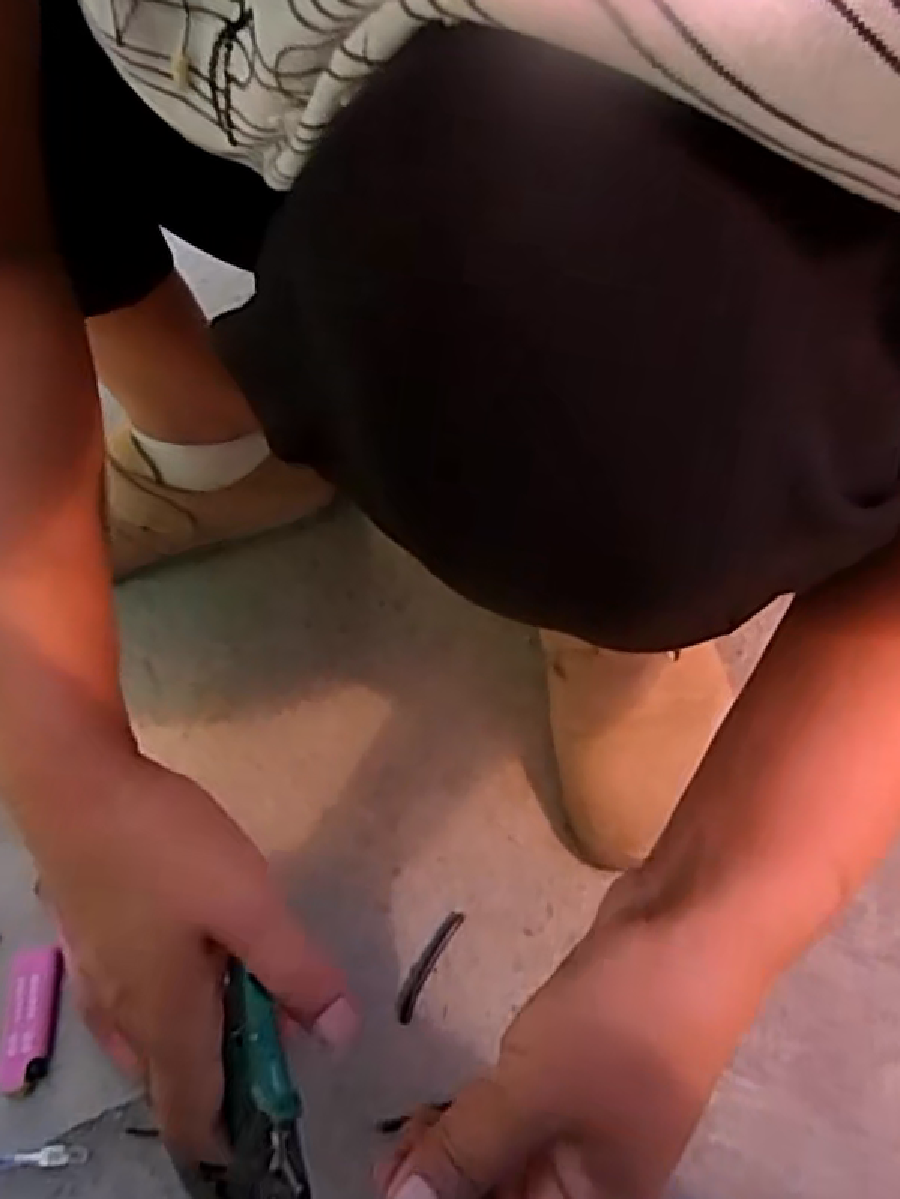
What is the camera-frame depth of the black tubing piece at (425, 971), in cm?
44.7
